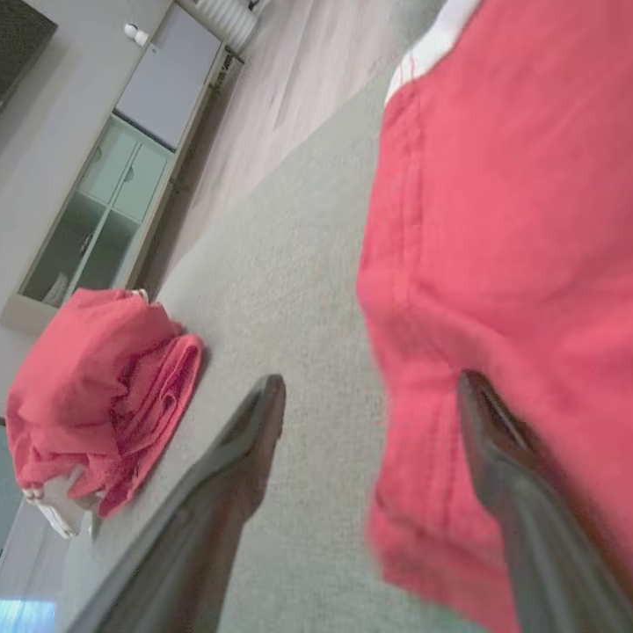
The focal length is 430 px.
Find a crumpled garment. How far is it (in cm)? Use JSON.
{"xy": [101, 387], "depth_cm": 29.2}
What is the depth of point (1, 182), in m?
1.925
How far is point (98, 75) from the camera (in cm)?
233.8
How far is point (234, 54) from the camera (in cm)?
266.2
